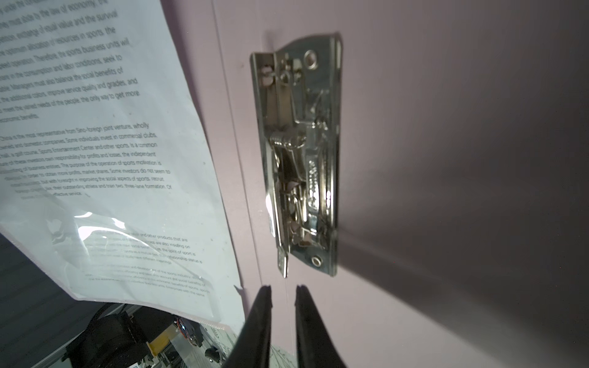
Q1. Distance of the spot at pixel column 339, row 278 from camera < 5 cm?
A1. no

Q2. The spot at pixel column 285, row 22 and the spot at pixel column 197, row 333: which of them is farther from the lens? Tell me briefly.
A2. I think the spot at pixel column 197, row 333.

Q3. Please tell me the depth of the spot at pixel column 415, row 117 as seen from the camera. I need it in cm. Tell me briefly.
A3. Close to 6.1 cm.

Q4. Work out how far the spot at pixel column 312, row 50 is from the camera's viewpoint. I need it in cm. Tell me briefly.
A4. 6.9 cm.

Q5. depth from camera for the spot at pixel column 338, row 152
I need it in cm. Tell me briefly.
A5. It's 8.0 cm away.

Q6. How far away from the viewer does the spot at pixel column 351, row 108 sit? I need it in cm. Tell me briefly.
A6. Roughly 7.0 cm.

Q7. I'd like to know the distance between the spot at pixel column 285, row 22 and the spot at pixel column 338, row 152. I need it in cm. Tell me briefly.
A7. That's roughly 4.7 cm.

